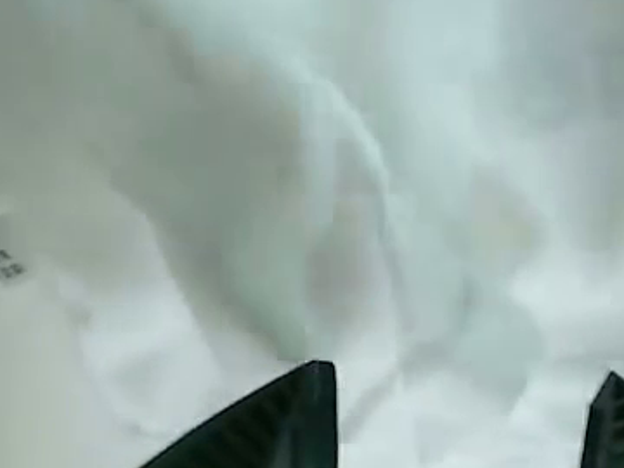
Let me know the depth of the white shirt @ column 377, row 191. Measure in mm.
Answer: About 160 mm.
Pixel column 605, row 425 from the white shirt @ column 377, row 191, distance (mm)?
Answer: About 69 mm.
Tell me if pixel column 155, row 257 is beyond 400 mm from the camera.
Answer: No.
